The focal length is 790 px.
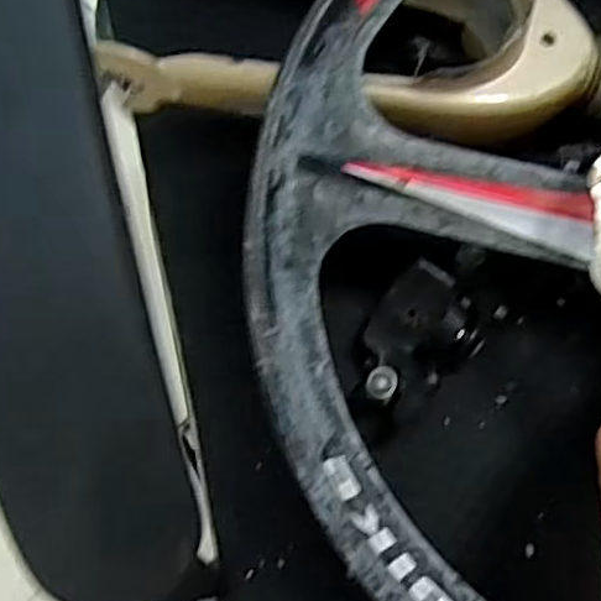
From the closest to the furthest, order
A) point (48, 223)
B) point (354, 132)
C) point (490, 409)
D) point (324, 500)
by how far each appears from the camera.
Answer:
1. point (48, 223)
2. point (324, 500)
3. point (354, 132)
4. point (490, 409)

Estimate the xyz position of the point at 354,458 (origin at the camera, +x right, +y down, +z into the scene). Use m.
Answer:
(0.021, 0.062, 0.315)

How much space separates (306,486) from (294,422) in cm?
2.4

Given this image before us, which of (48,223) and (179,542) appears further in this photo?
(179,542)

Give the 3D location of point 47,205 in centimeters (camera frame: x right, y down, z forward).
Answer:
(-5.6, -2.1, 17.4)

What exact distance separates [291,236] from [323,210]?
1.8cm

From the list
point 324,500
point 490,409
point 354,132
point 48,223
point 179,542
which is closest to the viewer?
point 48,223

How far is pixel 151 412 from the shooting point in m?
0.18

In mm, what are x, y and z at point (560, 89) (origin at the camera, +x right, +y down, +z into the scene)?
(120, -97, 359)

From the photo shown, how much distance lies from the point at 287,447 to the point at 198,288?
0.13 m

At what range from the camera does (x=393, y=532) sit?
12.28 inches

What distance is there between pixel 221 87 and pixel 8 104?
193mm

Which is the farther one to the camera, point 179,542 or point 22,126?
point 179,542

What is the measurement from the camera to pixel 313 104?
13.03 inches

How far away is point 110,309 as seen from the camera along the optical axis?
176 mm

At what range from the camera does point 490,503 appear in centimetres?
35.7

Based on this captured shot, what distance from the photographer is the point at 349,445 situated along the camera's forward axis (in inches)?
12.41

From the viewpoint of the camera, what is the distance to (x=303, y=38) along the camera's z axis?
12.86 inches

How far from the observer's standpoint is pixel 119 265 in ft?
0.59

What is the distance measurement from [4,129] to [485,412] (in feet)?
0.86

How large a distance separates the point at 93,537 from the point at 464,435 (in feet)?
0.70

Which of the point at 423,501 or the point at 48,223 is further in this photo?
the point at 423,501

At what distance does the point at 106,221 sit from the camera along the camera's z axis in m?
0.18
